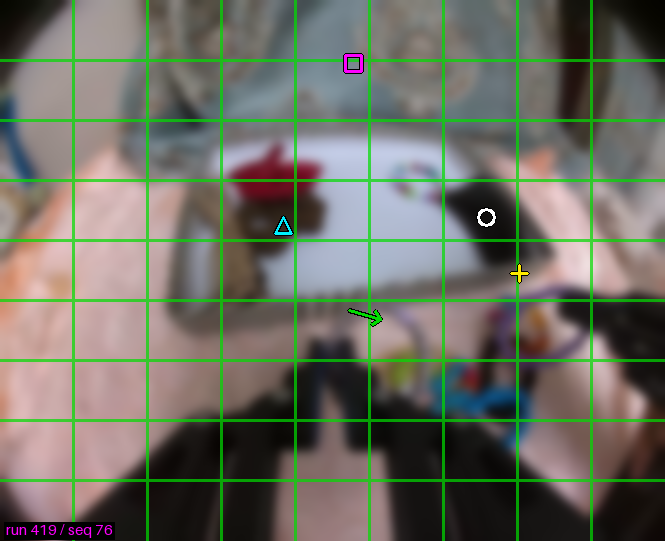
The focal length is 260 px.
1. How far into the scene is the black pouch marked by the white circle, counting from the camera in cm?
20.9
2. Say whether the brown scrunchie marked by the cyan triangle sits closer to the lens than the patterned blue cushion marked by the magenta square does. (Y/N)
Y
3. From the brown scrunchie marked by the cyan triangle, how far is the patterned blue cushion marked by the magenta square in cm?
28.1
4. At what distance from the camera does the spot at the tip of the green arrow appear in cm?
17.0
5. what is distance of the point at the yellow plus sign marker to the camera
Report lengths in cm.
18.0
